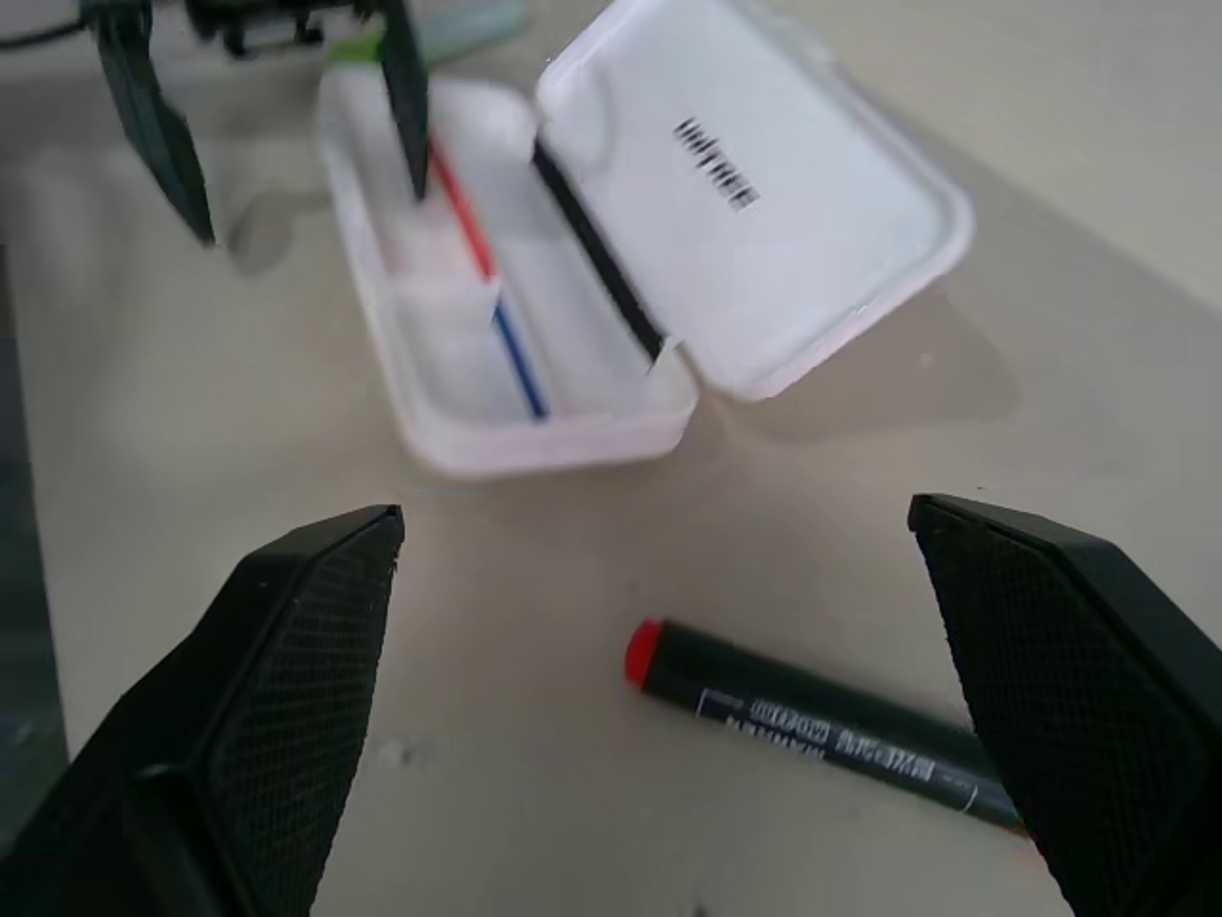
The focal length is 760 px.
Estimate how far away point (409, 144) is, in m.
0.275
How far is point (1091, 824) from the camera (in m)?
0.067
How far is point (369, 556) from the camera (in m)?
0.089
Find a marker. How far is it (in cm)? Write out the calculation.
Pixel: (821, 726)
Edges: (819, 757), (846, 685)
Span in pixels = sqrt((846 - 819)^2 + (757 - 685)^2) = 77 px
Physical span: about 1.9 cm
Distance = focal length * physical span / span in pixels = 760 * 1.9 / 77 = 18.8 cm
